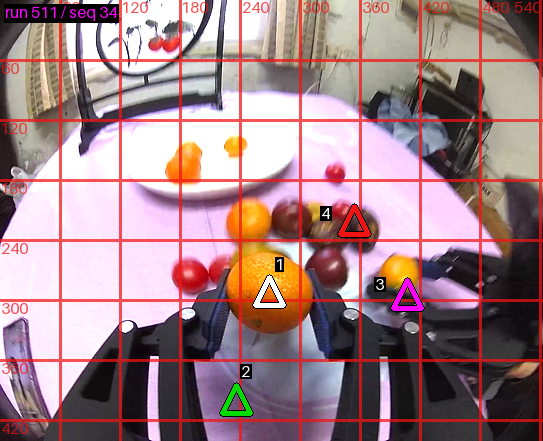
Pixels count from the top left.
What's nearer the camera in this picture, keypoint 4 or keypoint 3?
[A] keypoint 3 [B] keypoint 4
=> A
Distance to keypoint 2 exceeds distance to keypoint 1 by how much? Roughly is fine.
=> 2 cm
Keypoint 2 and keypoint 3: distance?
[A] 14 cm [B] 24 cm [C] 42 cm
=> A
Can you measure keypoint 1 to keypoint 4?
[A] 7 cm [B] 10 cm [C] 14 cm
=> C
